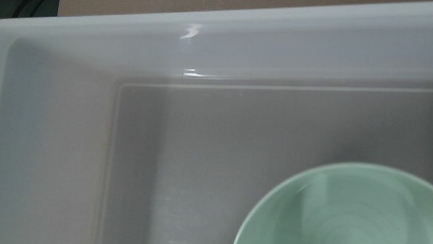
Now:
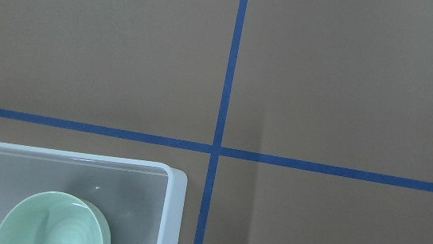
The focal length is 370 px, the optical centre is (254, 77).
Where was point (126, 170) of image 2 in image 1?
[432, 90]
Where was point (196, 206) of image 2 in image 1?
out of view
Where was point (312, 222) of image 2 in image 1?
out of view
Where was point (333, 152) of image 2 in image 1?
out of view
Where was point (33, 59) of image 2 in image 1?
out of view
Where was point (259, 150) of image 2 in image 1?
out of view
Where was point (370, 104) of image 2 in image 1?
out of view
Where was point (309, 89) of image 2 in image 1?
out of view
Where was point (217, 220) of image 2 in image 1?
out of view
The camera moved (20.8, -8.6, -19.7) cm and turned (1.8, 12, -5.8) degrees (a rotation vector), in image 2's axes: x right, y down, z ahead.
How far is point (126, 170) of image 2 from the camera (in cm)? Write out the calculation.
Same point in image 1: (432, 90)
Lens distortion: small
With the camera's turn undone = (432, 90) rotated by (-1.8, -12, 5.8) degrees = (342, 113)
Shift in x = 342 - 126 = 216 px
Pixels from centre = 342 - 254 = 88 px
Depth = (focal length × move right - pixels from centre × move ahead) / shift = (370 × 20.8 - 88 × (-19.7)) / 216 = (7696 - (-1733.6)) / 216 = 9429.6 / 216 = 43.7 cm
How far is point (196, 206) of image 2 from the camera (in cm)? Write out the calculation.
Same point in image 1: out of view, so can't triangulate
Depth by eye ≈ 42.5 cm
